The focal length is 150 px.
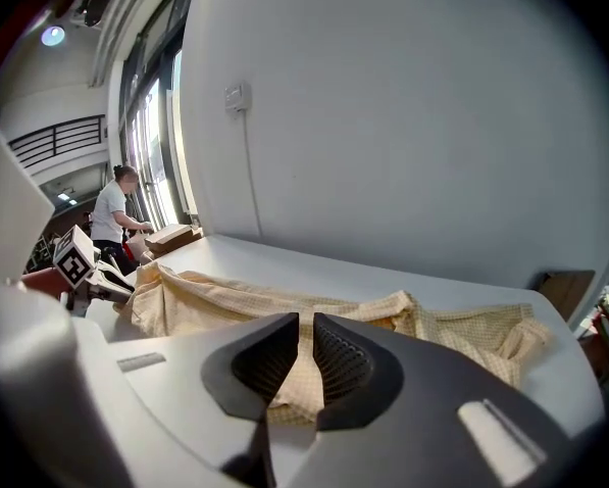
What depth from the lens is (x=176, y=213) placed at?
130.8 cm

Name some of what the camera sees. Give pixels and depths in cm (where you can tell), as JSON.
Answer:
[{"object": "person", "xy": [115, 213]}, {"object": "pants", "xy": [217, 295], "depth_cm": 26.6}]

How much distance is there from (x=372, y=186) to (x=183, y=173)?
161.4 cm

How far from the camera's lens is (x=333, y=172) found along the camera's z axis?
368 mm

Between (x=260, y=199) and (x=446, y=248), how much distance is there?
576mm

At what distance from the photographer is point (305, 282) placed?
31.9 centimetres

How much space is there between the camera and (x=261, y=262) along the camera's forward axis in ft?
1.349

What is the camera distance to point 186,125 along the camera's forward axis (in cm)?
48.4

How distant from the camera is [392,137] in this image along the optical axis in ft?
0.903

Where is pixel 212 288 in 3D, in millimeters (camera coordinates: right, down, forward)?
(-184, 89, 279)

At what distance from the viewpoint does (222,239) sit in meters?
0.618

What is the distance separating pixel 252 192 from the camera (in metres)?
0.507

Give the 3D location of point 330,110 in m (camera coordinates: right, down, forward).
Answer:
(0.061, -0.324, 0.302)

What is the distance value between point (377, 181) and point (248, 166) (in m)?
0.404

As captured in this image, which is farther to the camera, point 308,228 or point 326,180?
point 308,228

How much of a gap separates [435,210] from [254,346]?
42.9 cm

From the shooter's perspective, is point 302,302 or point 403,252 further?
point 403,252

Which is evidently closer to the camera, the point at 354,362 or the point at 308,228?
the point at 354,362
